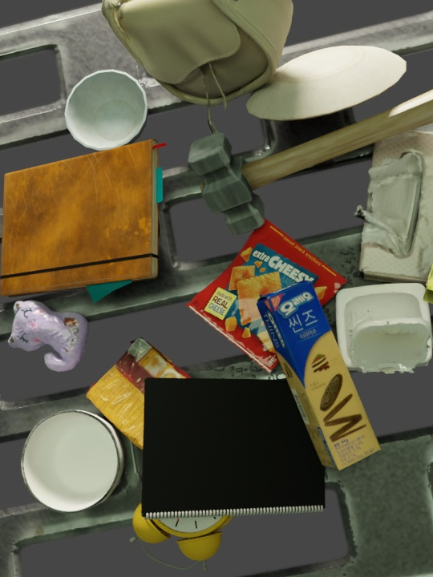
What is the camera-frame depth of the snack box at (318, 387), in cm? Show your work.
Opposite edges: (282, 289), (354, 464)
Actual span across the view: about 21.1 cm
Apparent span = sqrt((354 - 282)^2 + (464 - 289)^2) = 189 px
Focal length: about 740 px
Distance = focal length * actual span / apparent span = 740 * 21.1 / 189 = 82.6 cm
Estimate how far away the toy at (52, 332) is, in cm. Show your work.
Opposite edges: (11, 326), (84, 347)
Actual span across the view: about 9.2 cm
Apparent span = sqrt((84 - 11)^2 + (347 - 326)^2) = 76 px
Distance = focal length * actual span / apparent span = 740 * 9.2 / 76 = 89.6 cm
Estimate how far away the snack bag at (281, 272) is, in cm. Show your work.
Opposite edges: (304, 247), (226, 339)
Actual span across the view: about 14.3 cm
Apparent span = sqrt((304 - 226)^2 + (339 - 247)^2) = 121 px
Distance = focal length * actual span / apparent span = 740 * 14.3 / 121 = 87.5 cm
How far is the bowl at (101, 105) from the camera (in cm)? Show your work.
Opposite edges: (64, 110), (148, 110)
Actual span across the view: about 10.6 cm
Apparent span = 148 - 64 = 84 px
Distance = focal length * actual span / apparent span = 740 * 10.6 / 84 = 93.4 cm
